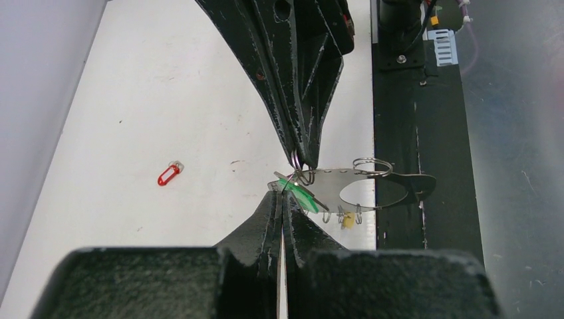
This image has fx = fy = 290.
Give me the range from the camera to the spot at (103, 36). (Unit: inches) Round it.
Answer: 30 in.
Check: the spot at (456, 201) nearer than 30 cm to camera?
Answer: No.
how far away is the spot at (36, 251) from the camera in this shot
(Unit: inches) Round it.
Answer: 23 in.
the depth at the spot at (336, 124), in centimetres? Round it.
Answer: 47 cm.
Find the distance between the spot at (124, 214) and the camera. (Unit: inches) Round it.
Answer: 21 in.
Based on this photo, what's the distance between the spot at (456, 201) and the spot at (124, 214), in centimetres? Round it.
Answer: 56 cm.
